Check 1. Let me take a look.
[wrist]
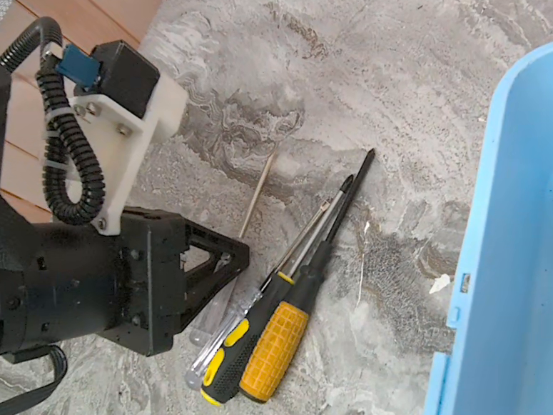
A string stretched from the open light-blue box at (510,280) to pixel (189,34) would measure 18.0 inches.
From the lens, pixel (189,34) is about 21.7 inches away.
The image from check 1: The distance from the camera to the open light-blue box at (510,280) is 7.2 inches.
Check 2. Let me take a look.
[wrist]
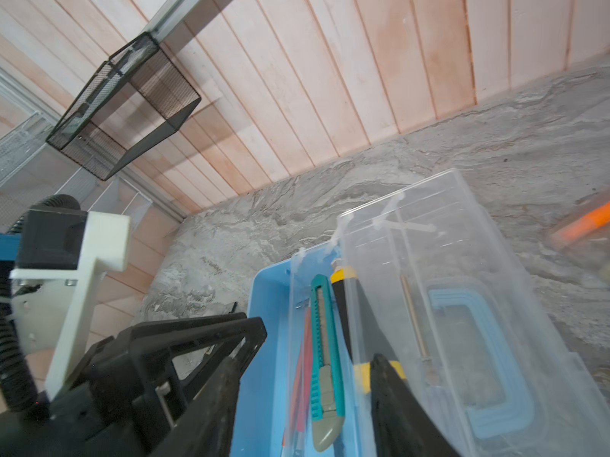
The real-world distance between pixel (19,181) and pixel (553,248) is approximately 39.6 inches.
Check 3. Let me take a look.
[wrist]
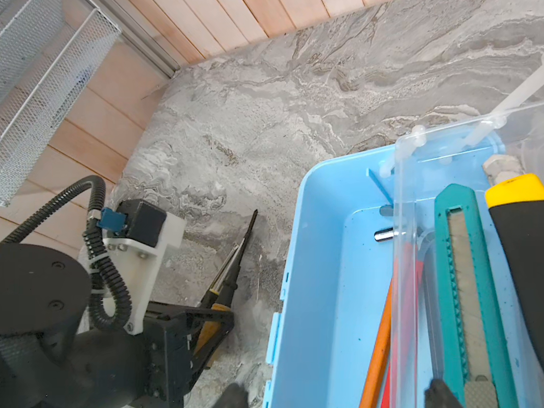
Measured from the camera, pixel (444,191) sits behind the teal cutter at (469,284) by 1.2 inches.
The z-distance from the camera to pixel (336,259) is 12.3 inches.
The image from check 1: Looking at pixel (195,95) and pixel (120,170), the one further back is pixel (195,95).
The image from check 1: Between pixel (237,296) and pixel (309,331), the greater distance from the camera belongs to pixel (237,296).
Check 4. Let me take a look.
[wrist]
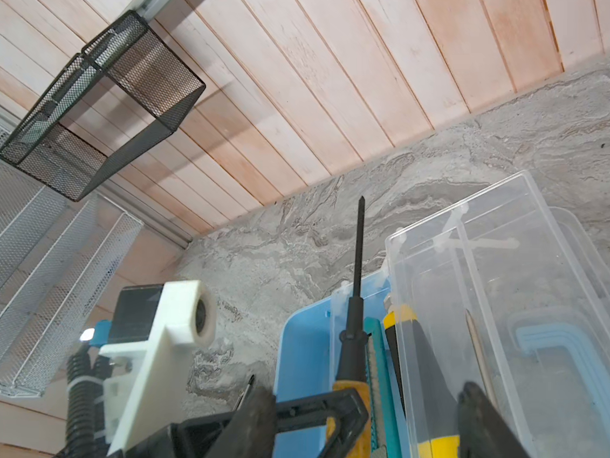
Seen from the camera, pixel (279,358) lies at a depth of 16.3 inches.
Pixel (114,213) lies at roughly 34.6 inches from the camera.
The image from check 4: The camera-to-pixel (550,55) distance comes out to 17.3 inches.
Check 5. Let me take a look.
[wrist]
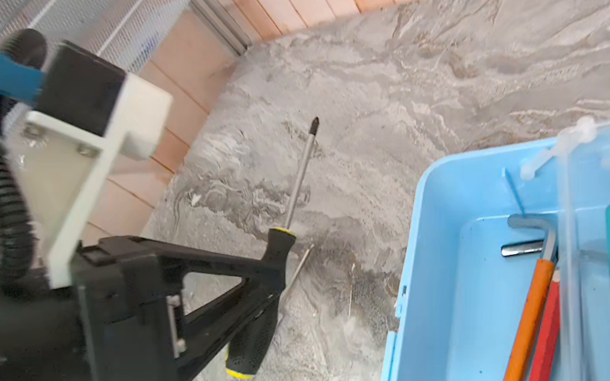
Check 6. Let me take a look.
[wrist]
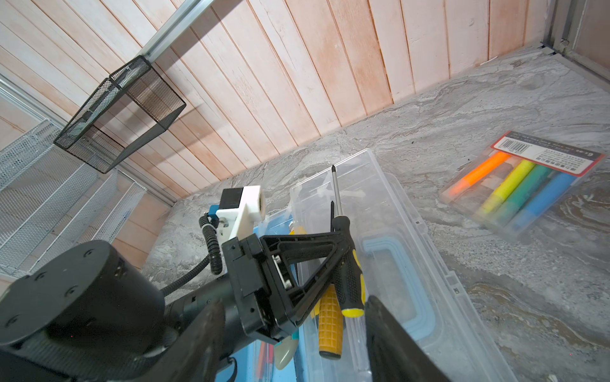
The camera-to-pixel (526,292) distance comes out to 8.8 inches.
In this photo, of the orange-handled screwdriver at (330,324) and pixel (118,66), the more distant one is pixel (118,66).
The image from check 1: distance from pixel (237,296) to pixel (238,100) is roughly 7.0 inches
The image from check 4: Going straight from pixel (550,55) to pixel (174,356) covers 21.6 inches.
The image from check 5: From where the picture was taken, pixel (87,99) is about 7.5 inches away.
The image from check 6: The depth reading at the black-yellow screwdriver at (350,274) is 7.1 inches.
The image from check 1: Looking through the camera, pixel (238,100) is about 17.3 inches away.
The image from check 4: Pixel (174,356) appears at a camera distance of 8.3 inches.
